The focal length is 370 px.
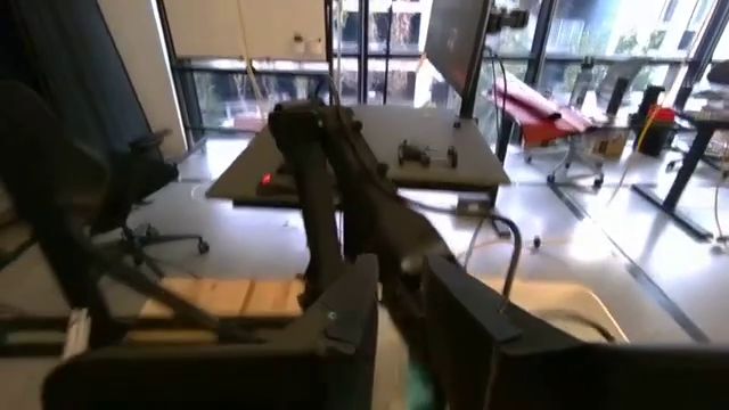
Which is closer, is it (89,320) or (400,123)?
(89,320)

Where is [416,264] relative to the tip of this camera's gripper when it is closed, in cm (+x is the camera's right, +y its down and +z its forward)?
(3.0, 3.1, 20.7)

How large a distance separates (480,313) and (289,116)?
1.293 feet

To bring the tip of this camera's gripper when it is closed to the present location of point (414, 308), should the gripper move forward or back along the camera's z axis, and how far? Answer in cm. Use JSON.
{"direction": "forward", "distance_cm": 20.4}

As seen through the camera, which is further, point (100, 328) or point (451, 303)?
point (100, 328)

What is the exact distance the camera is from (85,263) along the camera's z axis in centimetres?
54.4

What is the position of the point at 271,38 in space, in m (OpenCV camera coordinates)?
(-0.740, -1.280, 2.800)

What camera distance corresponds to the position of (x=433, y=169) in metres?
0.94

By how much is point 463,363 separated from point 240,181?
1.04 m

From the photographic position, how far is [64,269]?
0.53m

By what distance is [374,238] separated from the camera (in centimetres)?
35.3

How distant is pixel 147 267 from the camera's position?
1.95 metres

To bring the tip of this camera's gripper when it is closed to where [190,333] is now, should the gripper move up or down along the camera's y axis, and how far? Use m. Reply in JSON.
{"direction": "down", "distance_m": 0.203}

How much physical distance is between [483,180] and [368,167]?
0.60 m

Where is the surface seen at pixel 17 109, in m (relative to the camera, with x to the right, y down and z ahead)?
(-0.424, -0.117, 0.443)

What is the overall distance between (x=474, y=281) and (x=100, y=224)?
1830 millimetres

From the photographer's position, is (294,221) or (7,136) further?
(294,221)

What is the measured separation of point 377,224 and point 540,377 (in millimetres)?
300

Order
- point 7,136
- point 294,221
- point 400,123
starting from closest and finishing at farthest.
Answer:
1. point 7,136
2. point 400,123
3. point 294,221

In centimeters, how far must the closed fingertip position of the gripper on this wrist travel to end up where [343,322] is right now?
4.6

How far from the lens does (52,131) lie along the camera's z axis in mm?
493

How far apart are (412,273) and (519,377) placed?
0.865 feet

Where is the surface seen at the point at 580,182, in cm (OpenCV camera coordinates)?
(176.3, -20.0, 307.8)

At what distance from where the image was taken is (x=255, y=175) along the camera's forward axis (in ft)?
3.50

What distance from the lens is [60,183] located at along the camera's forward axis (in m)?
0.50

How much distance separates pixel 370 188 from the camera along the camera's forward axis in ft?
1.19

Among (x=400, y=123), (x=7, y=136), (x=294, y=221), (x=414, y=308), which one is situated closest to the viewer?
(x=414, y=308)
